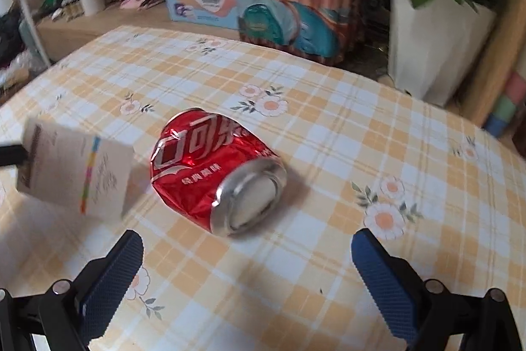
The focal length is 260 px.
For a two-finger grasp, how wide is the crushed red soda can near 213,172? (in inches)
4.1 inches
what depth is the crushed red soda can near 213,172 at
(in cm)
17.4 centimeters
